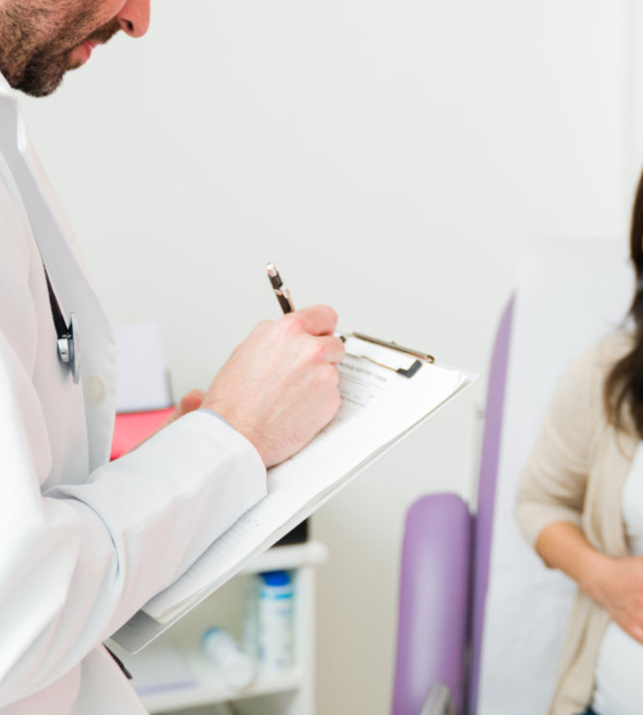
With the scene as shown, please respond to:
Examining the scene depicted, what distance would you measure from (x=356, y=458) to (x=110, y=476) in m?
0.16

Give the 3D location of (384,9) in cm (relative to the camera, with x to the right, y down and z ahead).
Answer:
(11, -60, 188)

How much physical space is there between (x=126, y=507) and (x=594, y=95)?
1.40 m

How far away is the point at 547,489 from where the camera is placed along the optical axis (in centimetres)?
141

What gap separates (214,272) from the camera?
198cm

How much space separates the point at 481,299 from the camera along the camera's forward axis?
1937 millimetres

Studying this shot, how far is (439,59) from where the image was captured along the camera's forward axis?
188cm

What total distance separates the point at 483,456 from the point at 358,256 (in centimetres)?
55

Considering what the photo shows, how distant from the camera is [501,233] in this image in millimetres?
1917

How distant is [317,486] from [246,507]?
50mm

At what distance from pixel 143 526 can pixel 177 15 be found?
1.41 meters

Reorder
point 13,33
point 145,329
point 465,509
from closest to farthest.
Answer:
1. point 13,33
2. point 465,509
3. point 145,329

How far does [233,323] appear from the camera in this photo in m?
1.99

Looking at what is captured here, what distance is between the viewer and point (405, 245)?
1.94 meters

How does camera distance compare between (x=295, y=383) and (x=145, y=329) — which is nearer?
(x=295, y=383)

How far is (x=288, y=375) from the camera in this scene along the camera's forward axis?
0.79 meters

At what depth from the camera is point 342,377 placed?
0.87 m

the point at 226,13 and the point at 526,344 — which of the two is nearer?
the point at 526,344

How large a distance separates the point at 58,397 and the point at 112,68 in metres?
1.31

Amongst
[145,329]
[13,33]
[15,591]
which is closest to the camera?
[15,591]

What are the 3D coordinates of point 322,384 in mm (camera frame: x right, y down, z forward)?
(1, 19, 797)

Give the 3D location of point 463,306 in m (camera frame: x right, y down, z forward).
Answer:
(0.25, -0.09, 1.94)

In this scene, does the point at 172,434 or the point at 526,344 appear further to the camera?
the point at 526,344
